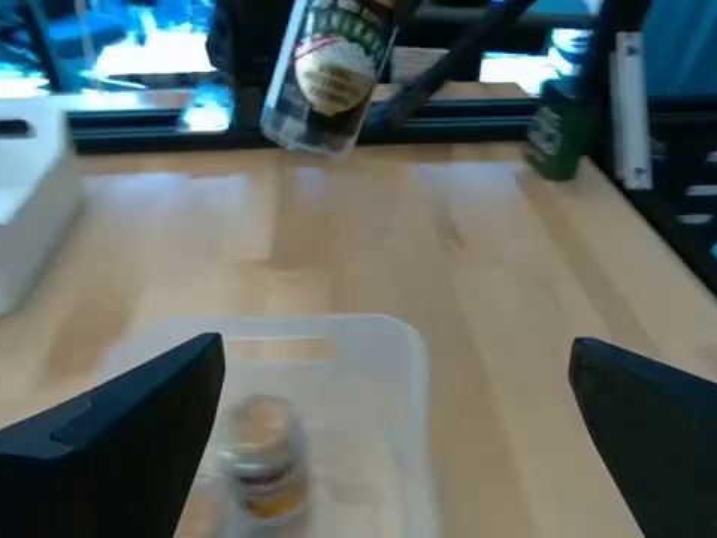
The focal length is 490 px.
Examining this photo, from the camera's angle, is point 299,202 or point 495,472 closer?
point 495,472

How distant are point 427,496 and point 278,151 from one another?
386 mm

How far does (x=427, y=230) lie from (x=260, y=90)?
23.3 centimetres

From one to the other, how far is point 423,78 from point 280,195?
201 millimetres

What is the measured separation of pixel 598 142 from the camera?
0.507 meters

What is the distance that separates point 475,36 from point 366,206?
0.211m

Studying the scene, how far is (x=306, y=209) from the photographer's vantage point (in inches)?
17.13

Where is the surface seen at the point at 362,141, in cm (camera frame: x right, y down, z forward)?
(0.3, -14.0, 53.2)

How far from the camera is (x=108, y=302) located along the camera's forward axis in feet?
1.125

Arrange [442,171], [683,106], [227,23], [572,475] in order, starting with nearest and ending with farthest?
[572,475], [227,23], [442,171], [683,106]

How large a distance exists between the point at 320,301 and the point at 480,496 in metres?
0.165

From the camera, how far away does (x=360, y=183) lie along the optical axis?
1.552 ft

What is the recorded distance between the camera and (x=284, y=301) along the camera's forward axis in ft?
1.140

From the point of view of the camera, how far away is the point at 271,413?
8.25 inches

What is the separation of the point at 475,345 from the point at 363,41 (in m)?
0.197

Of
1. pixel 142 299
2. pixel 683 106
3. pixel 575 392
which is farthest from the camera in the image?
pixel 683 106

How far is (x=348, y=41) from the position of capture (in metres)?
0.258

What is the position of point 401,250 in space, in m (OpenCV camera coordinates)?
(0.034, -0.015, 0.394)

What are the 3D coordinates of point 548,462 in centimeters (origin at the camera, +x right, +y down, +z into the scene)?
(10.1, 10.3, 25.9)

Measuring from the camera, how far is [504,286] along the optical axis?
36.5cm

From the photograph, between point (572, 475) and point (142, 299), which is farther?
point (142, 299)

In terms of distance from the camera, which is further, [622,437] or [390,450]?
[390,450]

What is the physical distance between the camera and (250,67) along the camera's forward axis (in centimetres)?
47.4
